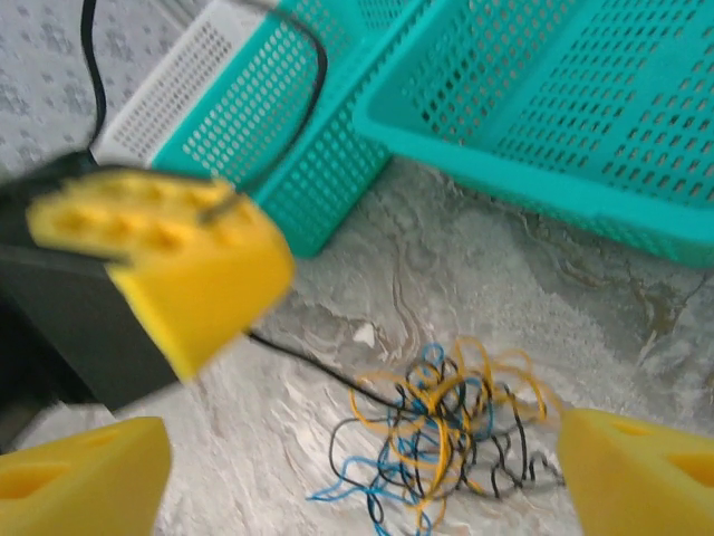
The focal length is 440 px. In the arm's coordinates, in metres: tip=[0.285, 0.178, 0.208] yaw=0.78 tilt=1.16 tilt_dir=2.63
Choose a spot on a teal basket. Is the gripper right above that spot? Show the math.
Teal basket: pixel (566, 108)
Where the gripper would land: (561, 521)
Error right in the picture ≈ 0.084 m
Error up in the picture ≈ 0.274 m
Picture right, in the arm's axes = (cos(yaw), sin(yaw)) = (cos(0.78), sin(0.78)) = (0.711, 0.703)
Picture up, in the arm's axes = (-sin(yaw), cos(yaw)) = (-0.703, 0.711)
Move = error right * picture right + error up * picture up = 0.084 * (0.711, 0.703) + 0.274 * (-0.703, 0.711) = (-0.133, 0.254) m
Goal = tip + move = (0.285, 0.178) + (-0.133, 0.254) = (0.152, 0.432) m
Length of the move = sqrt((-0.133)^2 + 0.254^2) = 0.287 m
Lined up (within 0.02 m)? 0.287 >= 0.02, so no
